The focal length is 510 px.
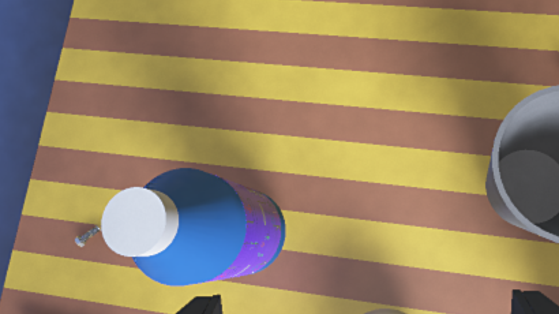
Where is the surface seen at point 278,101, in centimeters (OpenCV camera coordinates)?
(0.0, -4.3, 40.0)

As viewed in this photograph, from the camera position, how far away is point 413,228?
0.359m

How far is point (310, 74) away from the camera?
1.305 feet

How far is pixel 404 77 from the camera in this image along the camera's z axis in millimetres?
379

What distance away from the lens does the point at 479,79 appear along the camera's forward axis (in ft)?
1.198

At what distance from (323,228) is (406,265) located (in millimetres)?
65

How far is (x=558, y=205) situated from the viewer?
0.334 m

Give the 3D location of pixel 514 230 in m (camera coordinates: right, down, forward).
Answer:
(0.163, 0.051, 0.342)

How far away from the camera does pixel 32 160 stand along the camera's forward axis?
0.692 m

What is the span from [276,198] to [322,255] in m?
0.055

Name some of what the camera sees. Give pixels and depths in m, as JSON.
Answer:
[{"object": "bottle", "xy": [194, 228], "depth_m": 0.255}, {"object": "bolt", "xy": [87, 235], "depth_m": 0.412}]

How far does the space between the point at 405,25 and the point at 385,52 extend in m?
0.027

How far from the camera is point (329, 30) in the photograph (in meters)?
0.400

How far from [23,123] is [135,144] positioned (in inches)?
12.58

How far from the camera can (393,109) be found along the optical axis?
0.377 meters
